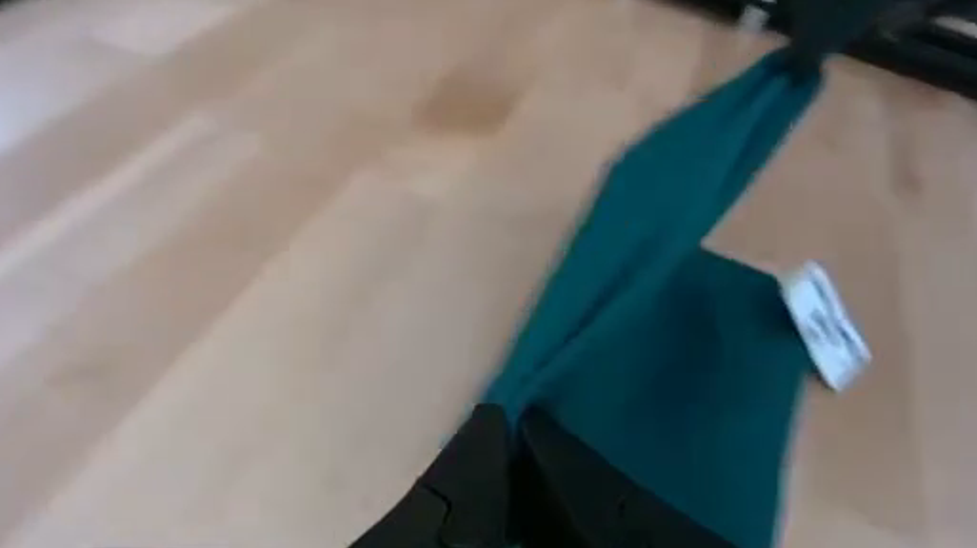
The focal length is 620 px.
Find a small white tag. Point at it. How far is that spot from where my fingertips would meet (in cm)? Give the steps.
Where the fingertips would meet: pixel (504, 433), depth ≈ 11.0 cm
Small white tag: pixel (833, 339), depth ≈ 28.4 cm
Forward = object depth - fingertip depth = 28.4 - 11.0 = 17.4 cm
Right of the fingertips ≈ 16.9 cm
Down from the fingertips ≈ -1.3 cm
Distance = sqrt(forward^2 + right^2 + down^2) = sqrt(17.4^2 + 16.9^2 + (-1.3)^2) = 24.3 cm
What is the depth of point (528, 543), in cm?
8.8
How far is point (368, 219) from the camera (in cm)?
28.9
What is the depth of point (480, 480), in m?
0.076
